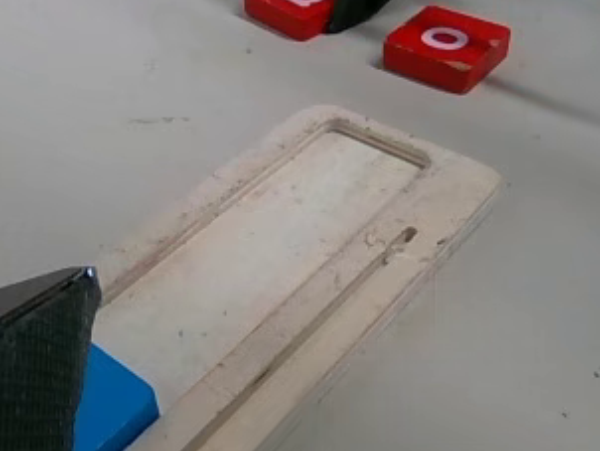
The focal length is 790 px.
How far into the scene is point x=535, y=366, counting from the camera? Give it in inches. ~6.2 inches.
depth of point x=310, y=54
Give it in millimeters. ~252 millimeters.
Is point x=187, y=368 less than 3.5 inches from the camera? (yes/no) No.
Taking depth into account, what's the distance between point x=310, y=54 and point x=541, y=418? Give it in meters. ~0.146 meters.
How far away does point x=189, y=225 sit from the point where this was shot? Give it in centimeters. ~19.0 centimeters.
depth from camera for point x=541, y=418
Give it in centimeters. ~14.7 centimeters.
